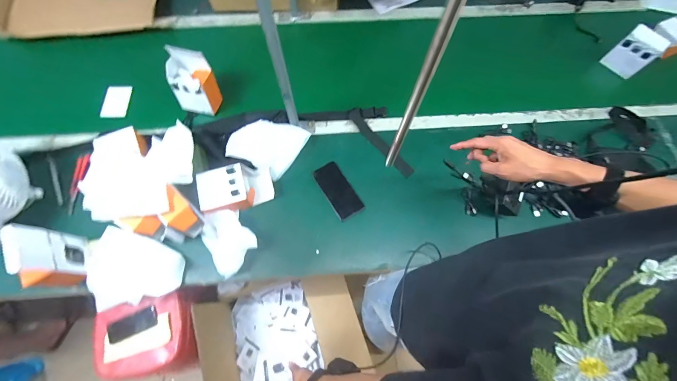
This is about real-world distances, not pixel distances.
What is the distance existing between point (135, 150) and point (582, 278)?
2.850 ft

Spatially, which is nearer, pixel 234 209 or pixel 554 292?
pixel 554 292

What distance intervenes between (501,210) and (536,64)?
73.4cm

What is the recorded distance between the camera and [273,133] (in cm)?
80.7

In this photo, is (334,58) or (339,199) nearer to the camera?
(339,199)

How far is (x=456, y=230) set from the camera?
30.42 inches

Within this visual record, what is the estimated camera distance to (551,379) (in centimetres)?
17.8

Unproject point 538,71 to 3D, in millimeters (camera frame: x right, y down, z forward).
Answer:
(765, -454, 1147)

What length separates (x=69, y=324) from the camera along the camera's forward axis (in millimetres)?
1272

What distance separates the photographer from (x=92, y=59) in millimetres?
1037

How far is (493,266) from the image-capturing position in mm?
398

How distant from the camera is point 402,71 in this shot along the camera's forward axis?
108.6cm

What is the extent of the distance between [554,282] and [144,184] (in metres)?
0.776

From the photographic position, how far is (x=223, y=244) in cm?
70.0

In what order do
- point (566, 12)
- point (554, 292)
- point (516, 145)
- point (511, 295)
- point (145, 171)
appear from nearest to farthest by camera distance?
point (554, 292)
point (511, 295)
point (516, 145)
point (145, 171)
point (566, 12)

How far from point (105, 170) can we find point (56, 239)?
0.177 meters

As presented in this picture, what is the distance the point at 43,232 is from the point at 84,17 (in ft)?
2.651

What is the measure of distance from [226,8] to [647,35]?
1272 mm

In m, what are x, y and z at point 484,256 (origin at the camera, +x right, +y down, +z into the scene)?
(0.219, 0.099, 0.448)

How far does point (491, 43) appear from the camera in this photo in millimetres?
1101

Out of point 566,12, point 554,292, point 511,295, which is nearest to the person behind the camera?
point 554,292

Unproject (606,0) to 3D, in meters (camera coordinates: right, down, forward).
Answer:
(0.901, -0.641, 1.011)

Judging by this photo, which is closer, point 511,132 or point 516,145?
point 516,145
